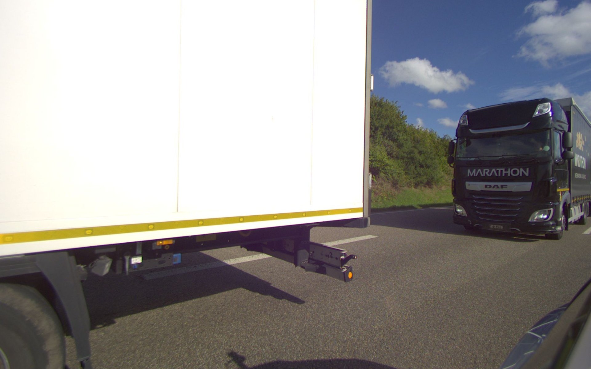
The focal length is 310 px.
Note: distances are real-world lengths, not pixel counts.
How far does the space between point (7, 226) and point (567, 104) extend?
12.5 meters

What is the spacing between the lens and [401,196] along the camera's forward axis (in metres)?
25.3

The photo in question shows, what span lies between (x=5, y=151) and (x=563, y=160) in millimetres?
10646

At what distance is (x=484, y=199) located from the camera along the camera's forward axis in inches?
342

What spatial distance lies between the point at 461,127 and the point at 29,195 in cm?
1019

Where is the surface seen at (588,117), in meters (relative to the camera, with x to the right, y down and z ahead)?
(10.83, -2.24, 11.16)

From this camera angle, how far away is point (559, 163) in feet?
25.0

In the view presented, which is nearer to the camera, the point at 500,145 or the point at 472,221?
the point at 472,221

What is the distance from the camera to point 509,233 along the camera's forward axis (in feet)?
29.3

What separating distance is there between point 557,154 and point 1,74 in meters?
10.5

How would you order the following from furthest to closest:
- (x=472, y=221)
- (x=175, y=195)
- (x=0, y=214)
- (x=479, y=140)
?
(x=479, y=140)
(x=472, y=221)
(x=175, y=195)
(x=0, y=214)

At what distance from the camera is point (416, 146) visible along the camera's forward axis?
34539mm

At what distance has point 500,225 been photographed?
8.38m

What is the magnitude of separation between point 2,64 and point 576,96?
493 inches

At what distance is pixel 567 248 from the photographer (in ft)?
23.0

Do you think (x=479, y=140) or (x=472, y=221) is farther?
(x=479, y=140)

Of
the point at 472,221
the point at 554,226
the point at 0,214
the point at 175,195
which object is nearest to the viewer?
the point at 0,214

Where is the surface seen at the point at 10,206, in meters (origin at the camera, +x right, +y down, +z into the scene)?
(-1.35, 0.12, 1.47)

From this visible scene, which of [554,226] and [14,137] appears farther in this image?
[554,226]

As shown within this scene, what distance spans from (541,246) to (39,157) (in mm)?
9294

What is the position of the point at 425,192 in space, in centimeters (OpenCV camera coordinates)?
(1296, 104, 2960)

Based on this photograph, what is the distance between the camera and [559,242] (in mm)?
7684

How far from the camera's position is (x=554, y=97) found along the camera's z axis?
9.26 meters
